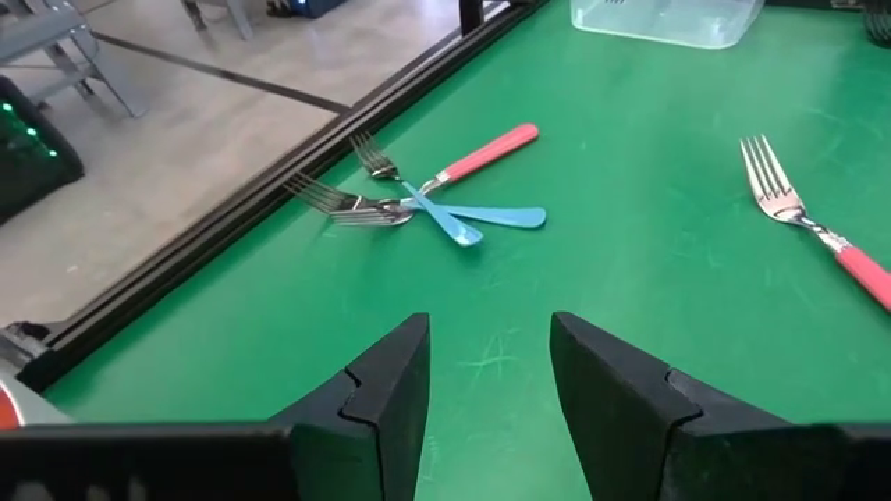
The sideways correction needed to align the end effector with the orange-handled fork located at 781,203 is 214 mm right.
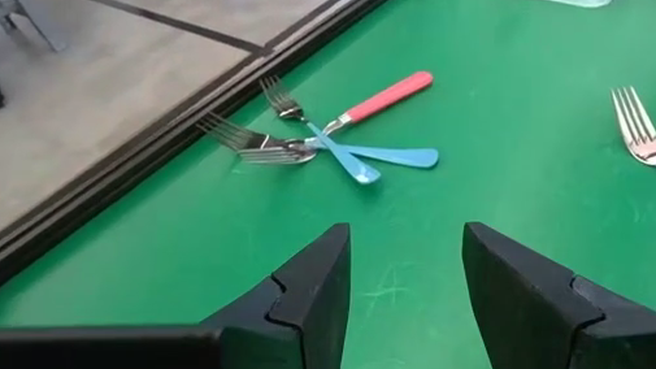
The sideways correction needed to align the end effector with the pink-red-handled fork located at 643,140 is 200 mm right.
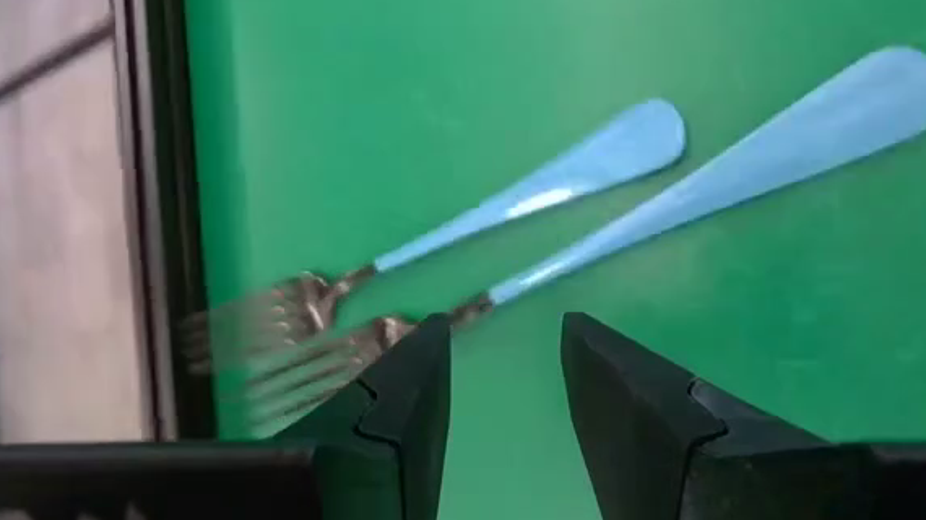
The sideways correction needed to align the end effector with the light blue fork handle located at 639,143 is 34 mm right.
